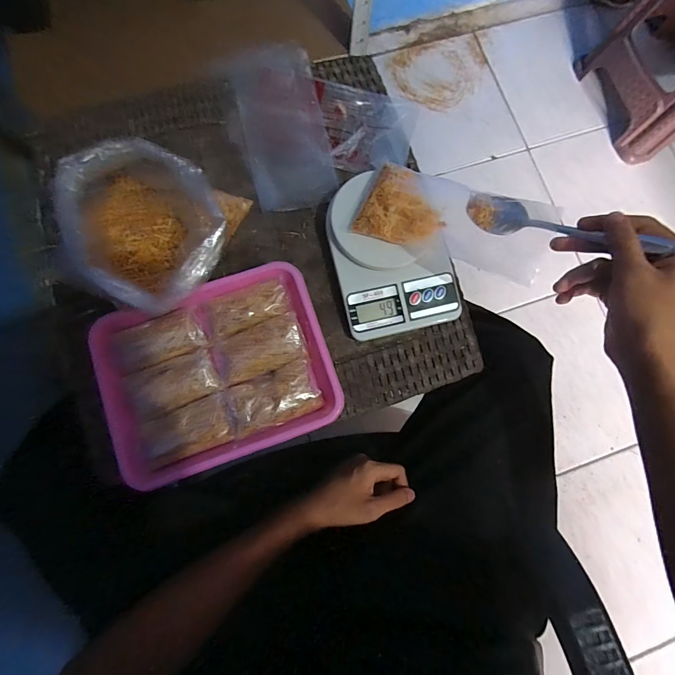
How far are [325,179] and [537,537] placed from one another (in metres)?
0.49

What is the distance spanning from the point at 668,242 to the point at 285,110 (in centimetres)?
41.0

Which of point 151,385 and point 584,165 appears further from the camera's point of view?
point 584,165

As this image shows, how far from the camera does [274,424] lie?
0.35 m

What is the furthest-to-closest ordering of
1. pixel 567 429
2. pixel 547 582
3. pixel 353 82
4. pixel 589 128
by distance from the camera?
pixel 589 128
pixel 567 429
pixel 353 82
pixel 547 582

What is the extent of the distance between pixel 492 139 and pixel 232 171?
0.85 m

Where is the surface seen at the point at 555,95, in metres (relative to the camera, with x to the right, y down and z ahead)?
(0.605, -0.671, 0.979)

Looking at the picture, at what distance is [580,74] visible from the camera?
38.60 inches

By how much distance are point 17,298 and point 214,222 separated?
43.9 cm

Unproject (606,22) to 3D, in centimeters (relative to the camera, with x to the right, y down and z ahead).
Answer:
(76.8, -89.9, 100.7)

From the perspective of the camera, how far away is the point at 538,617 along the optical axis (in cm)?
39.2

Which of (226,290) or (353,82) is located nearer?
(226,290)

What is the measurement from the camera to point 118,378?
34.8 centimetres

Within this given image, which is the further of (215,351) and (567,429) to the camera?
(567,429)

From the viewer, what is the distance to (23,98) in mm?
584

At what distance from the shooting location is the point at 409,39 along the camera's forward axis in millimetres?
1000

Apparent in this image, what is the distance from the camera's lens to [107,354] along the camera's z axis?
1.144 feet

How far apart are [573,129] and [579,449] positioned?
0.85 meters

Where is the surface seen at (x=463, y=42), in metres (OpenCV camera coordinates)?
(0.351, -0.825, 0.986)

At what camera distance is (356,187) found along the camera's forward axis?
1.290ft

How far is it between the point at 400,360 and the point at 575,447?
69.6 centimetres

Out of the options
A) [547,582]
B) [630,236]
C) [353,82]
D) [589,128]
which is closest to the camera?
[630,236]

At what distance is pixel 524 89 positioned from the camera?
98.5 centimetres
